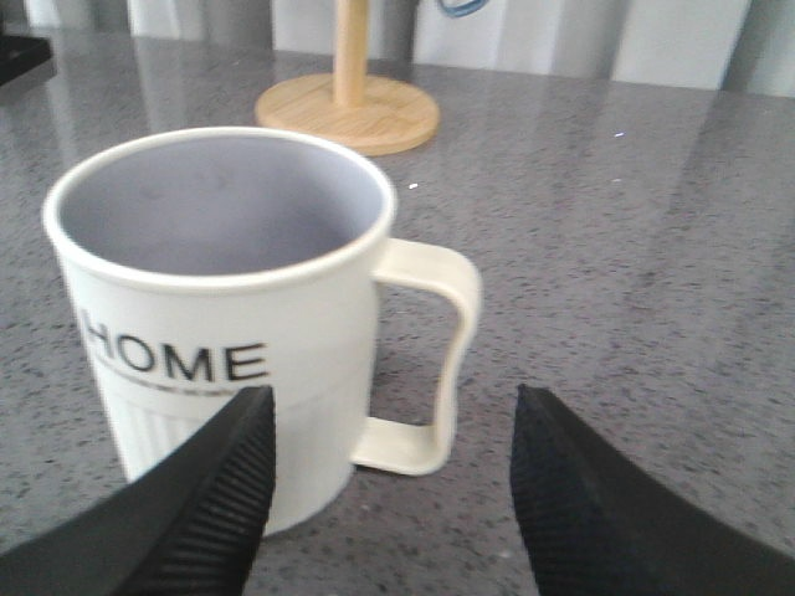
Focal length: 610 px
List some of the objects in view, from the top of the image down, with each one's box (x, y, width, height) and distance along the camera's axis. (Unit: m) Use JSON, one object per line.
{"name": "wooden mug stand", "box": [255, 0, 185, 155], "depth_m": 0.433}
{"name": "black object", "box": [0, 10, 52, 76], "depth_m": 0.477}
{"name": "white mug", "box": [43, 127, 438, 407], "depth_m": 0.198}

